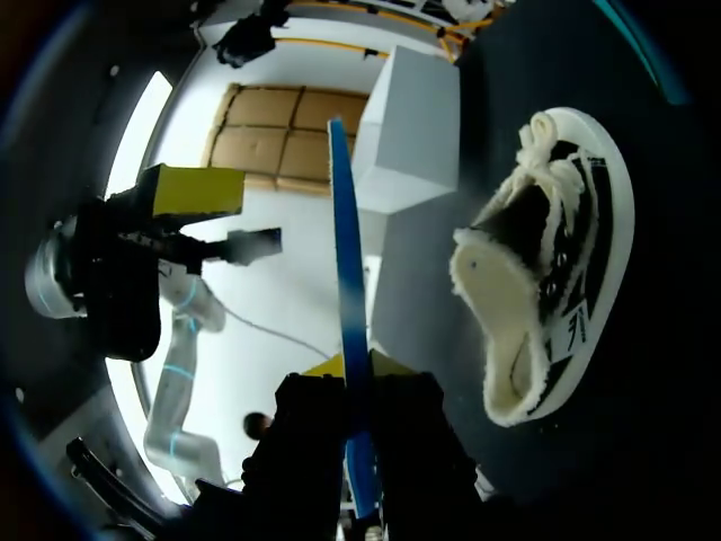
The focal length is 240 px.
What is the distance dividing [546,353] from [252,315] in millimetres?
1597

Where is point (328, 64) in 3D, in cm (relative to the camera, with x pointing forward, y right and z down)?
(133.3, -25.1, -154.9)

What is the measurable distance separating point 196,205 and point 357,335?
0.081 m

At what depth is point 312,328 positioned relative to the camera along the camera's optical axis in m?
1.540

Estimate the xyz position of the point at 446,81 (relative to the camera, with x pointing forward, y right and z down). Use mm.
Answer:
(334, 164, -355)

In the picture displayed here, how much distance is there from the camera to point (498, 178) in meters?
0.252

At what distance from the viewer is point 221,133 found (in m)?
1.227

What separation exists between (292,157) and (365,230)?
668mm

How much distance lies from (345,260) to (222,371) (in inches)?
70.78

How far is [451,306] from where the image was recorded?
331 mm

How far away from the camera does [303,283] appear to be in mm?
1508

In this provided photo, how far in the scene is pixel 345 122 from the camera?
4.495ft

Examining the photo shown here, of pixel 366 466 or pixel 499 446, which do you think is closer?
pixel 366 466

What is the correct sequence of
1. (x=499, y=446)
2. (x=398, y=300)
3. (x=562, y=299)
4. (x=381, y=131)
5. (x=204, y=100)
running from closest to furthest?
1. (x=562, y=299)
2. (x=499, y=446)
3. (x=381, y=131)
4. (x=398, y=300)
5. (x=204, y=100)

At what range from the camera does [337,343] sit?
158.6cm

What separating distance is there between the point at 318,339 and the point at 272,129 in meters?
1.445

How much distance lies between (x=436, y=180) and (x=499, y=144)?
0.123 m

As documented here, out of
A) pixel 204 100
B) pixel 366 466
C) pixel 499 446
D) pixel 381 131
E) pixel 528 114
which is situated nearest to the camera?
pixel 366 466

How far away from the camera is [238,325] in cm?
141.3

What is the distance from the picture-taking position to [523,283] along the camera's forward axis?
91mm

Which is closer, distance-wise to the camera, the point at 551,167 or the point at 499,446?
the point at 551,167

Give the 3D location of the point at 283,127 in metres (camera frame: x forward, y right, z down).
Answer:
(1.308, -0.506, -0.904)
